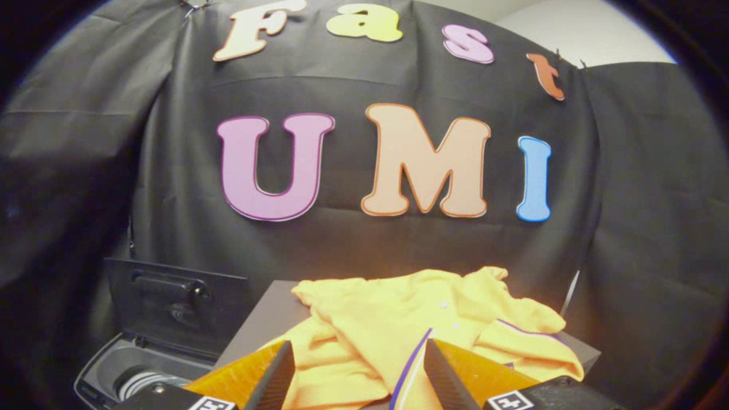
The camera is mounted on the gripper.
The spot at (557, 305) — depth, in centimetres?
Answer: I'd estimate 69 centimetres.
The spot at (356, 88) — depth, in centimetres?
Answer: I'd estimate 60 centimetres.
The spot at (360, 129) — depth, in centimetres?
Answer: I'd estimate 60 centimetres.
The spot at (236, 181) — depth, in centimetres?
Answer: I'd estimate 61 centimetres.
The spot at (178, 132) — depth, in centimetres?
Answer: I'd estimate 56 centimetres.
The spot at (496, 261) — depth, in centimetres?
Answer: I'd estimate 66 centimetres.
